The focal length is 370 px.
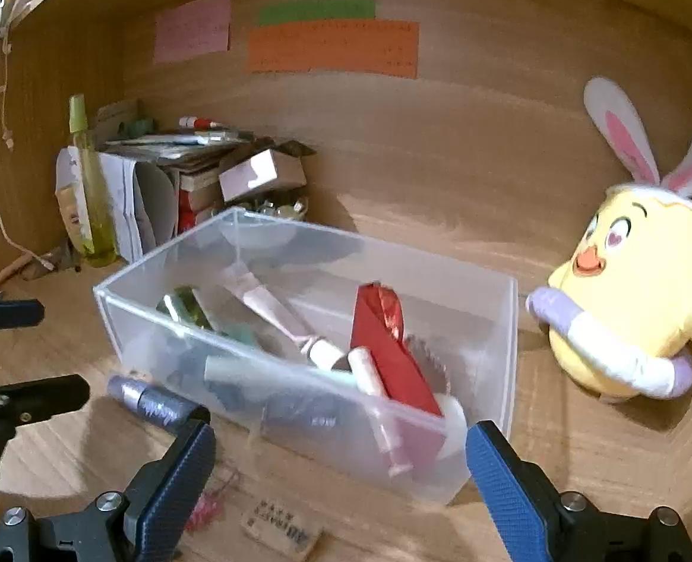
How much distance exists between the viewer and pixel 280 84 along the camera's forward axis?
39.1cm

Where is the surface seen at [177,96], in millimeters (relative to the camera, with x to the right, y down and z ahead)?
(-238, -276, 447)

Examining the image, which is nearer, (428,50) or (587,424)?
(587,424)

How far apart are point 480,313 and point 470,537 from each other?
0.175 metres

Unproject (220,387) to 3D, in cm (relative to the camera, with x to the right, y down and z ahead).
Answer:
(-7.4, 6.1, 20.0)

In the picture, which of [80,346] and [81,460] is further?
[80,346]

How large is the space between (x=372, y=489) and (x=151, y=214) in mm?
346

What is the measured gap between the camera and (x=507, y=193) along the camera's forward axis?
347 millimetres

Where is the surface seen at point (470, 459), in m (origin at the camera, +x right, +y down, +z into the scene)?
(0.041, 0.056, 0.104)

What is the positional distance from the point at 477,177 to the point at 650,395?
262 millimetres

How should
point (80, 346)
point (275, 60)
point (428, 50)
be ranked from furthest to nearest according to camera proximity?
point (275, 60) → point (428, 50) → point (80, 346)

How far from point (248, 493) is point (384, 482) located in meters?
0.078

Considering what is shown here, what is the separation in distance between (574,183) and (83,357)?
1.599 ft

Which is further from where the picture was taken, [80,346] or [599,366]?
[80,346]

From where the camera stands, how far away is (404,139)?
0.369m

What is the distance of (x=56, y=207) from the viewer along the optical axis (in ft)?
1.397

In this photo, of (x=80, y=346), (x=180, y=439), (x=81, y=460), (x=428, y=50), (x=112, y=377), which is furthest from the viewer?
(x=428, y=50)

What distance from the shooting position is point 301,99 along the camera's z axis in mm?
391

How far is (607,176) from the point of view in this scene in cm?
28.8

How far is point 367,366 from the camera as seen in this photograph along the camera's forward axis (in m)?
0.225

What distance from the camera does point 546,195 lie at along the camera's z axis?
328 millimetres

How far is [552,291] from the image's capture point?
25.0 cm

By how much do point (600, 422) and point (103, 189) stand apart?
56.0 centimetres
